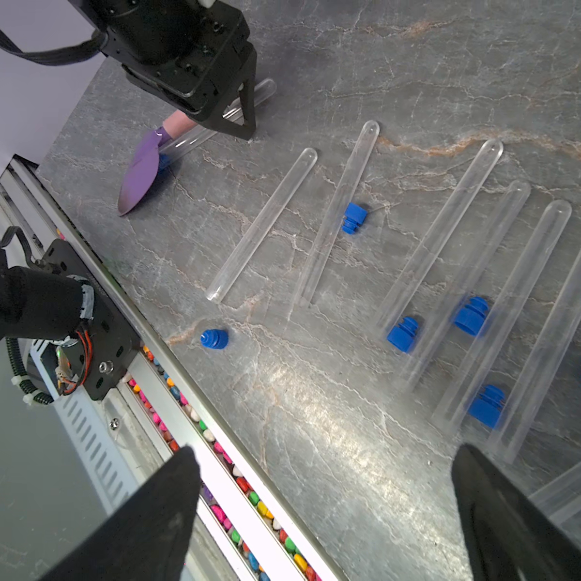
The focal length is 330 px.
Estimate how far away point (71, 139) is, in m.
0.448
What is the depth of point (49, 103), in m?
0.472
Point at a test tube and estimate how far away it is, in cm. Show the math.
Pixel: (474, 368)
Edges: (441, 429), (565, 201)
Size in pixels = sqrt((565 - 441)**2 + (429 - 201)**2) = 260 px
Actual size ~ 15.4 cm
Distance = focal length * actual size / size in pixels = 330 * 15.4 / 260 = 19.5 cm
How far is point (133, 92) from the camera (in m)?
0.415
